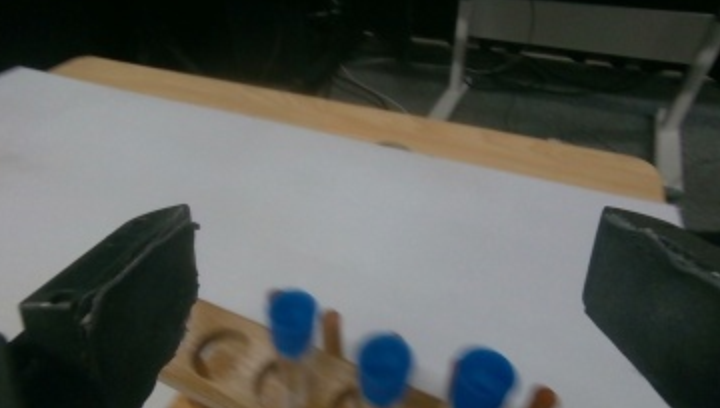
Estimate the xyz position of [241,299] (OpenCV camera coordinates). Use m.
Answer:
(-0.081, 0.064, 0.292)

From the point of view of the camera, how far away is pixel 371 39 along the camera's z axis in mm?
2192

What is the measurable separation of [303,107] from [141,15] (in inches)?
51.48

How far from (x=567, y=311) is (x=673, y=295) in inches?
9.14

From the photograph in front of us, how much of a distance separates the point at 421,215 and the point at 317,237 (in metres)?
0.09

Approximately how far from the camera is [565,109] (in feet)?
5.49

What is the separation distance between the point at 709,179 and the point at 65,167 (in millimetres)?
1643

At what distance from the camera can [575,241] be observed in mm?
326

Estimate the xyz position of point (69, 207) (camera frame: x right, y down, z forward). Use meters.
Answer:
(-0.254, 0.003, 0.368)

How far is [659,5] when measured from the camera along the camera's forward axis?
159.9 cm

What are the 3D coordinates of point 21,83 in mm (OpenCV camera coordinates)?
(-452, -161, 558)

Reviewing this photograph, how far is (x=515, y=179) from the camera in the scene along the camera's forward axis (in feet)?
1.26

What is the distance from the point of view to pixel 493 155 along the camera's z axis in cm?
44.4

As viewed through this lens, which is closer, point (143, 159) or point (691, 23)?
point (143, 159)

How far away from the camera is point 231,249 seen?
1.072 ft

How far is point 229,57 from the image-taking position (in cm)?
159.3

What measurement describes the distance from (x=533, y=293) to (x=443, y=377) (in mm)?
89

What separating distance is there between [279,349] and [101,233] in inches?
10.75

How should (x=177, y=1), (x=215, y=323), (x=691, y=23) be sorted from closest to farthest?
(x=215, y=323) < (x=691, y=23) < (x=177, y=1)

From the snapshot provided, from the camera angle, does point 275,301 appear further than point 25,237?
No

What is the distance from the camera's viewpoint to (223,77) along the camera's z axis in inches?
64.68

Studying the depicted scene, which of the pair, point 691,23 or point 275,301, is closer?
point 275,301

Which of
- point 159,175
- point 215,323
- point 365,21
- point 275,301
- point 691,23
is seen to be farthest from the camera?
point 365,21
